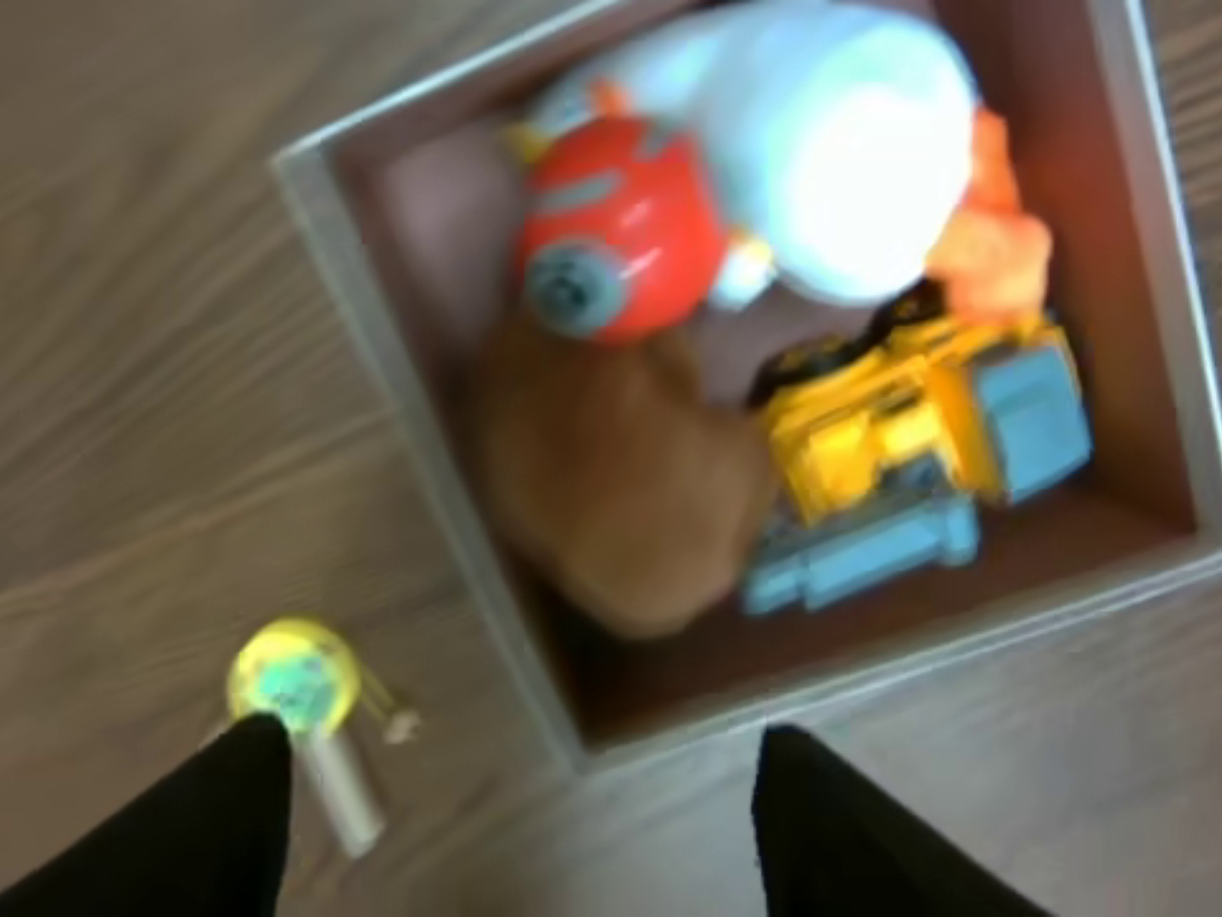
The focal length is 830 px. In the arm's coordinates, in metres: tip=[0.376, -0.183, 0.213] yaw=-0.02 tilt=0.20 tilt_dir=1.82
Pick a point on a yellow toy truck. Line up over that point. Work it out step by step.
Yellow toy truck: at (920, 444)
Where the gripper would land: (553, 449)
Gap right in the image ≈ 0.104 m
Gap up in the image ≈ 0.001 m
Image right, in the arm's axes = (cos(yaw), sin(yaw)) = (cos(-0.02), sin(-0.02)) = (1.000, -0.020)
Image up, in the arm's axes = (-sin(yaw), cos(yaw)) = (0.020, 1.000)
Move = gap right · image right + gap up · image up = 0.104 · (1.000, -0.020) + 0.001 · (0.020, 1.000) = (0.104, -0.001) m
Goal = tip + move = (0.376, -0.183) + (0.104, -0.001) = (0.480, -0.184) m
Distance to move = √(0.104² + (-0.001)²) = 0.104 m
Lined up to begin with (within 0.02 m)? 0.104 ≥ 0.02, so no
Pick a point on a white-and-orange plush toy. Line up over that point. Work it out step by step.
White-and-orange plush toy: at (843, 138)
Where the gripper would land: (553, 449)
Gap right in the image ≈ 0.071 m
Gap up in the image ≈ 0.081 m
Image right, in the arm's axes = (cos(yaw), sin(yaw)) = (cos(-0.02), sin(-0.02)) = (1.000, -0.020)
Image up, in the arm's axes = (-sin(yaw), cos(yaw)) = (0.020, 1.000)
Move = gap right · image right + gap up · image up = 0.071 · (1.000, -0.020) + 0.081 · (0.020, 1.000) = (0.073, 0.080) m
Goal = tip + move = (0.376, -0.183) + (0.073, 0.080) = (0.449, -0.103) m
Distance to move = √(0.073² + 0.080²) = 0.108 m
Lined up to begin with (within 0.02 m)? 0.108 ≥ 0.02, so no
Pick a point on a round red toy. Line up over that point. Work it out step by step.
Round red toy: at (614, 233)
Where the gripper would land: (553, 449)
Gap right in the image ≈ 0.015 m
Gap up in the image ≈ 0.058 m
Image right, in the arm's axes = (cos(yaw), sin(yaw)) = (cos(-0.02), sin(-0.02)) = (1.000, -0.020)
Image up, in the arm's axes = (-sin(yaw), cos(yaw)) = (0.020, 1.000)
Move = gap right · image right + gap up · image up = 0.015 · (1.000, -0.020) + 0.058 · (0.020, 1.000) = (0.016, 0.058) m
Goal = tip + move = (0.376, -0.183) + (0.016, 0.058) = (0.392, -0.125) m
Distance to move = √(0.016² + 0.058²) = 0.060 m
Lined up to begin with (within 0.02 m)? 0.060 ≥ 0.02, so no
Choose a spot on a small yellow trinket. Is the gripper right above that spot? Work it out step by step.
Small yellow trinket: at (299, 689)
Where the gripper would land: (553, 449)
Gap right in the image ≈ -0.104 m
Gap up in the image ≈ -0.122 m
Image right, in the arm's axes = (cos(yaw), sin(yaw)) = (cos(-0.02), sin(-0.02)) = (1.000, -0.020)
Image up, in the arm's axes = (-sin(yaw), cos(yaw)) = (0.020, 1.000)
Move = gap right · image right + gap up · image up = -0.104 · (1.000, -0.020) + (-0.122) · (0.020, 1.000) = (-0.106, -0.120) m
Goal = tip + move = (0.376, -0.183) + (-0.106, -0.120) = (0.270, -0.303) m
Distance to move = √((-0.106)² + (-0.120)²) = 0.160 m
Lined up (within 0.02 m)? 0.160 ≥ 0.02, so no
